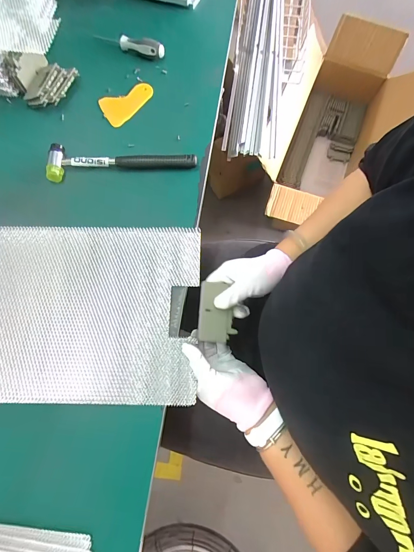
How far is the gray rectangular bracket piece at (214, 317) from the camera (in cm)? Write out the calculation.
Edges: (221, 282), (217, 343)
Actual span across the view ≈ 9.0 cm
Apparent span = sqrt((221 - 217)^2 + (343 - 282)^2) = 61 px
Focal length ≈ 290 px
Depth = focal length * actual span / apparent span = 290 * 9.0 / 61 = 42.8 cm
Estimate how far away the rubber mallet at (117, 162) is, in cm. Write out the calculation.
Edges: (46, 162), (197, 162)
Actual span across the view ≈ 24.9 cm
Apparent span = 197 - 46 = 151 px
Depth = focal length * actual span / apparent span = 290 * 24.9 / 151 = 47.8 cm
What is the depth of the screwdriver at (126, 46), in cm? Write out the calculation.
Edges: (94, 35), (164, 55)
Actual span across the view ≈ 14.0 cm
Apparent span = sqrt((164 - 94)^2 + (55 - 35)^2) = 73 px
Depth = focal length * actual span / apparent span = 290 * 14.0 / 73 = 55.6 cm
